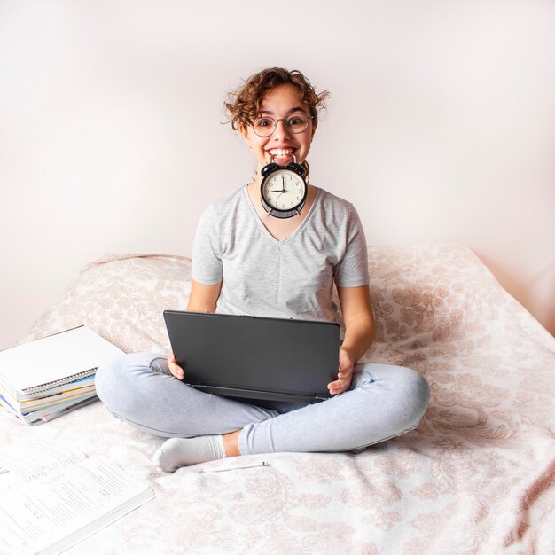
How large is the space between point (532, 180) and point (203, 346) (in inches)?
65.3

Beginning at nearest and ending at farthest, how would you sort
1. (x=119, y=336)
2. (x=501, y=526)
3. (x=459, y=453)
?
(x=501, y=526), (x=459, y=453), (x=119, y=336)

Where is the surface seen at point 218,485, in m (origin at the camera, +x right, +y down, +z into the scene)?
(-0.11, 0.40, 1.22)

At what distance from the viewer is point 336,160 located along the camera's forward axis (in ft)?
7.46

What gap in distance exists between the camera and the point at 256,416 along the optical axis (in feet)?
4.65

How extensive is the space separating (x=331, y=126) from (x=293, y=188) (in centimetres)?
97

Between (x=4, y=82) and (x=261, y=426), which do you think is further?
(x=4, y=82)

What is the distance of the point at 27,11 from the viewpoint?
2051 mm

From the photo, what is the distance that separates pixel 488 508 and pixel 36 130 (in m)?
1.79

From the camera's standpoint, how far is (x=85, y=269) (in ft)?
6.89

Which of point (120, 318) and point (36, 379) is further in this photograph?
point (120, 318)

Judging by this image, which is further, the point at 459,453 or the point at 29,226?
the point at 29,226

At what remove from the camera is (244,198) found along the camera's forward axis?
5.06ft

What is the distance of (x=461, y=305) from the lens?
78.7 inches

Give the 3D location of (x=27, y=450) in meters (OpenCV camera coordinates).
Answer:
(-0.54, 0.37, 1.38)

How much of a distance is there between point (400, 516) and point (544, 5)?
192 cm

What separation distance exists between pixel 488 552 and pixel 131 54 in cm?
180

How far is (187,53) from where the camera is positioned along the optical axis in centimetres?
212

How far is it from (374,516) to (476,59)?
5.66 ft

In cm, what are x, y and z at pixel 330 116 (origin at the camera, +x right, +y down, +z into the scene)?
(18, -56, 223)

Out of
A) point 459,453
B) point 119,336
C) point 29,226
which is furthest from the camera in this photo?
point 29,226

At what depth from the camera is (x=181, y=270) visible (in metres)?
2.05

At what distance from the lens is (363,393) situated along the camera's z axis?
132 centimetres
